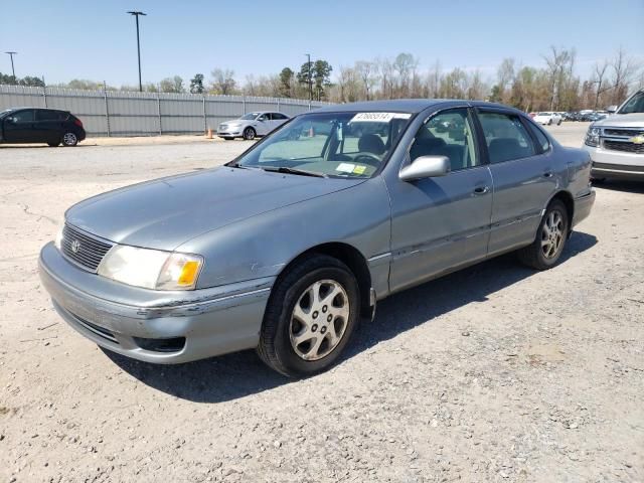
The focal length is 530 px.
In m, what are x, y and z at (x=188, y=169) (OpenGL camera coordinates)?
(-3.15, 1.70, -12.46)

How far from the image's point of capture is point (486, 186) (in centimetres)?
414

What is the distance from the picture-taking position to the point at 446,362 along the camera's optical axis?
3338mm

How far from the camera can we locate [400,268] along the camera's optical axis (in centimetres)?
355

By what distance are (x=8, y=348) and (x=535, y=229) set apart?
4329 millimetres

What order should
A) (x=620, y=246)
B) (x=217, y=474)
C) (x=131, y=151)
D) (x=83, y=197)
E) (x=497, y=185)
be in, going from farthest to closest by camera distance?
(x=131, y=151)
(x=83, y=197)
(x=620, y=246)
(x=497, y=185)
(x=217, y=474)

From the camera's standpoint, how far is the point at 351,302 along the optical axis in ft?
10.8

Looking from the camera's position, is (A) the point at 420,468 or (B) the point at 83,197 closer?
(A) the point at 420,468

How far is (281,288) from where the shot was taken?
289 cm

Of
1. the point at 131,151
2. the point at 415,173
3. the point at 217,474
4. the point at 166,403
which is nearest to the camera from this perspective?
the point at 217,474

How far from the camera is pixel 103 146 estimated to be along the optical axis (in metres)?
21.6

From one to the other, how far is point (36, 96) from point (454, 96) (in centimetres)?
5925

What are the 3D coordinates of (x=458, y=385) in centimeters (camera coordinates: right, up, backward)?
(79, -84, -307)

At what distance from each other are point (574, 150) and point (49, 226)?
6155mm

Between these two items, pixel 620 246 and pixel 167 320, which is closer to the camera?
pixel 167 320

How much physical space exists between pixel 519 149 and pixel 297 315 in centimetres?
286

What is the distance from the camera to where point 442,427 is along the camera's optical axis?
2.69m

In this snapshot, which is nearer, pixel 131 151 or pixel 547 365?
pixel 547 365

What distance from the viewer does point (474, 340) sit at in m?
3.65

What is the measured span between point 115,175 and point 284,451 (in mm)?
10294

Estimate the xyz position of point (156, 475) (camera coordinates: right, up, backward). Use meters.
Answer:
(-0.73, -1.04, -2.34)

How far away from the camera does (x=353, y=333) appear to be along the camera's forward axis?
351 centimetres

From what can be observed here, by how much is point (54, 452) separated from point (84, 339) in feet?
3.87
